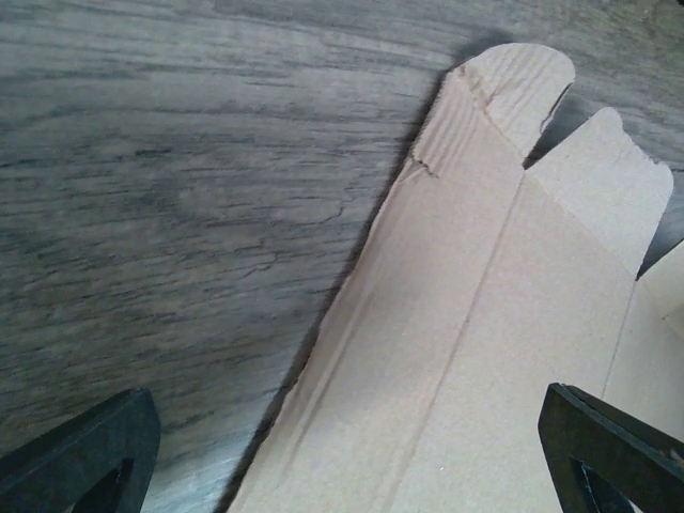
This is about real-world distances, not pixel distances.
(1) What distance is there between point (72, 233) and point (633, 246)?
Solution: ~24.4 centimetres
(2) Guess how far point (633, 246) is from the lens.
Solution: ~21.6 centimetres
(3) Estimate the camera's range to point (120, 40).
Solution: ~9.6 centimetres
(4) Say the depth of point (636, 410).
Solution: ~20.9 centimetres
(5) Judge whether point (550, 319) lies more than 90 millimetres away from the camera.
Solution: yes
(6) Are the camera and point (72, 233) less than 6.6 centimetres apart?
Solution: no
